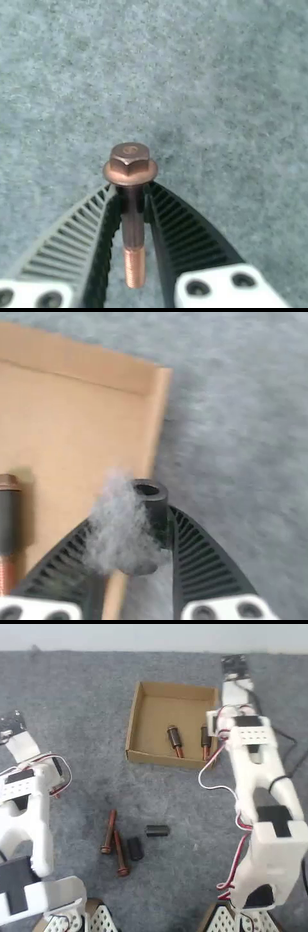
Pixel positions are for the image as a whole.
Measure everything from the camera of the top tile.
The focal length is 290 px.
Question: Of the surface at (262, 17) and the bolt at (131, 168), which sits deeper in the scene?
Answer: Depth comparison of the surface at (262, 17) and the bolt at (131, 168): the farther is the surface at (262, 17).

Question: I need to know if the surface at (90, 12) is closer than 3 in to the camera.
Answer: no

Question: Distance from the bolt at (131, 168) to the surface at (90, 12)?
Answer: The segment joining the surface at (90, 12) and the bolt at (131, 168) has a length of 4 in.

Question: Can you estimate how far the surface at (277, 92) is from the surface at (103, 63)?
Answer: In the real scene, the surface at (103, 63) and the surface at (277, 92) are separated by 4 in, point to point.

